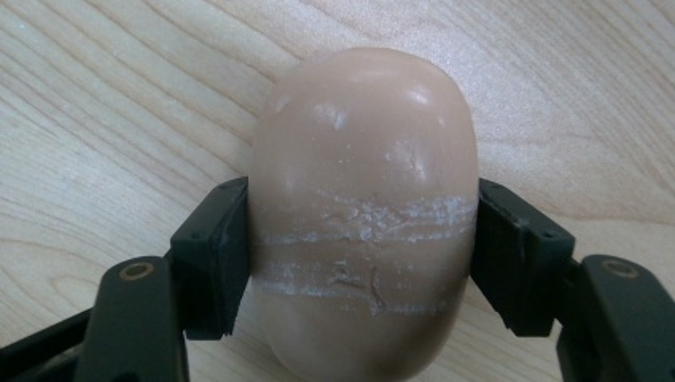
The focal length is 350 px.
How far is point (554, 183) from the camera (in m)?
0.103
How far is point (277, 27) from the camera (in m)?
0.093
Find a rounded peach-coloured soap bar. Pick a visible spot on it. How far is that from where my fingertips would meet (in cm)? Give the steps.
Where the fingertips would meet: pixel (364, 210), depth ≈ 11.2 cm
Rounded peach-coloured soap bar: pixel (363, 179), depth ≈ 7.1 cm
Ahead = object depth − fingertip depth = 7.1 − 11.2 = -4.1 cm
Right of the fingertips ≈ -0.3 cm
Down from the fingertips ≈ -0.9 cm
Straight-line distance = √(ahead² + right² + down²) = √((-4.1)² + (-0.3)² + (-0.9)²) = 4.2 cm
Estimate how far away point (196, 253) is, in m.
0.067
